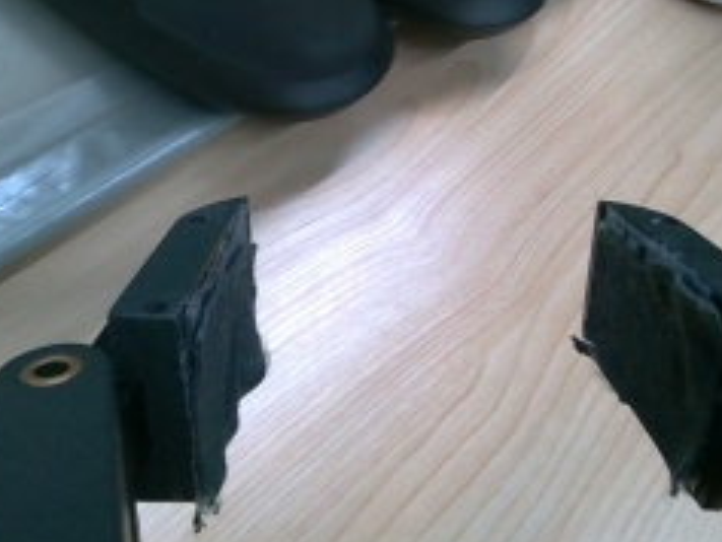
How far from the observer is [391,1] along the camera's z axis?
0.259 meters

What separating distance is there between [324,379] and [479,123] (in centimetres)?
13.5

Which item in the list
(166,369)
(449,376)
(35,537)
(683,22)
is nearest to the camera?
(35,537)

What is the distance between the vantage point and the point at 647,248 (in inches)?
3.53

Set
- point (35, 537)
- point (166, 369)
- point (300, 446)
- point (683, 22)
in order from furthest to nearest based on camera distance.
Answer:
1. point (683, 22)
2. point (300, 446)
3. point (166, 369)
4. point (35, 537)

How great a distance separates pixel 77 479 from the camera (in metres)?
0.057

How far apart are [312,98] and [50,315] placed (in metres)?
0.106

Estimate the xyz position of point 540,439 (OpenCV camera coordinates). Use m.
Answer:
(0.059, 0.055, 0.219)

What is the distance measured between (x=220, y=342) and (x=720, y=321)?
0.196 ft

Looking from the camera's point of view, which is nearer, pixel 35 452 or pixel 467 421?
pixel 35 452

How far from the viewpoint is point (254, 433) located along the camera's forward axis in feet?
0.644

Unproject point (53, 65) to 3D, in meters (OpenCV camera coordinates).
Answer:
(-0.109, -0.073, 0.229)

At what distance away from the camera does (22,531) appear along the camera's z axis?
0.052 meters

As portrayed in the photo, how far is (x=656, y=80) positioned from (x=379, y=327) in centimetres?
20.9

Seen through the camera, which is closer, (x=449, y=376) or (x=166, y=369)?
(x=166, y=369)

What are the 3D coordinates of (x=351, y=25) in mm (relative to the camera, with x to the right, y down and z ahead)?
(-3, -88, 233)

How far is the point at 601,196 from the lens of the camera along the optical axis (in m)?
0.279

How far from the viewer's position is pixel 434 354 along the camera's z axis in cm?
22.3

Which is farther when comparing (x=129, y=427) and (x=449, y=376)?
(x=449, y=376)

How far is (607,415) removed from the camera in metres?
0.231

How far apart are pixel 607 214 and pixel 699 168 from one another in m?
0.239

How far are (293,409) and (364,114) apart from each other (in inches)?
4.90

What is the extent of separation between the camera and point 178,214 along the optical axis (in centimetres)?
22.2
